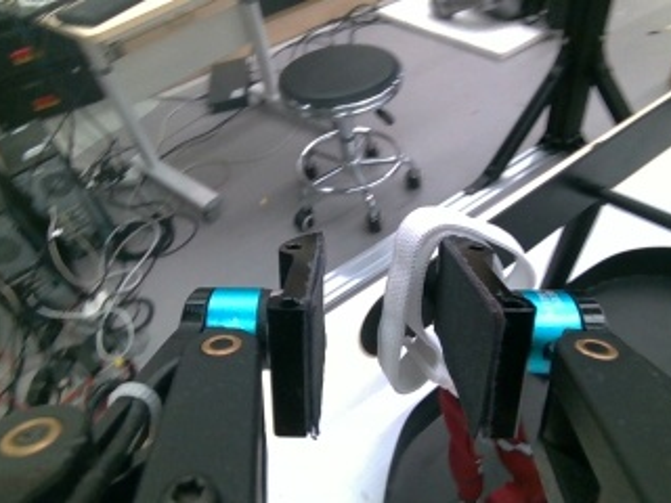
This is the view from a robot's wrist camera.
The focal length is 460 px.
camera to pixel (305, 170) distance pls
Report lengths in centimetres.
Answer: I'd estimate 146cm.
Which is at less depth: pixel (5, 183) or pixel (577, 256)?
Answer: Pixel (577, 256) is closer to the camera.
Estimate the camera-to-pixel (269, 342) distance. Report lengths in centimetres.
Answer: Pixel (269, 342) sits about 8cm away.
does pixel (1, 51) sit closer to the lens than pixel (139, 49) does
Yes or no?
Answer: No
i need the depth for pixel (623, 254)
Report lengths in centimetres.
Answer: 31cm, roughly.
